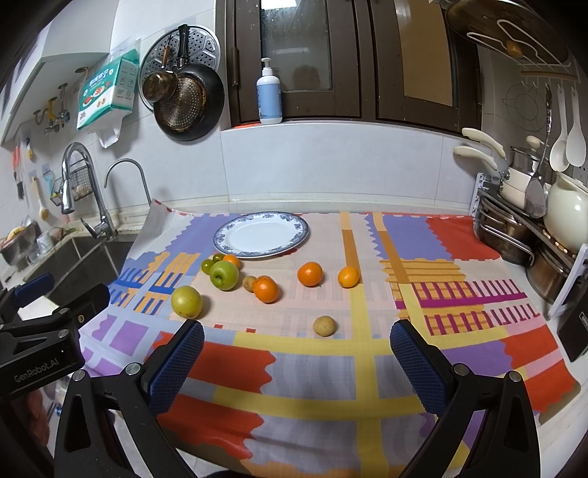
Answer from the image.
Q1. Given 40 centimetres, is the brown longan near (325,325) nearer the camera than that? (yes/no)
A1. Yes.

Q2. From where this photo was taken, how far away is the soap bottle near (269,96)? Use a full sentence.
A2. The camera sees the soap bottle near (269,96) at a depth of 45.8 centimetres.

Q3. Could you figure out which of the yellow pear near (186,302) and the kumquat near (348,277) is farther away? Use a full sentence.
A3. Checking the yellow pear near (186,302) against the kumquat near (348,277), the farther from the camera turns out to be the kumquat.

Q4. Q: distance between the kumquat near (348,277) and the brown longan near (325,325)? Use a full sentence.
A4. The kumquat near (348,277) and the brown longan near (325,325) are 10.3 centimetres apart.

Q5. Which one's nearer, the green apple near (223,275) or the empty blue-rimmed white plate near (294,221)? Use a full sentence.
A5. Of the empty blue-rimmed white plate near (294,221) and the green apple near (223,275), the one nearer the lens is the green apple.

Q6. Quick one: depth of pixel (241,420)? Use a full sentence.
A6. Looking through the camera, pixel (241,420) is about 18.4 centimetres away.

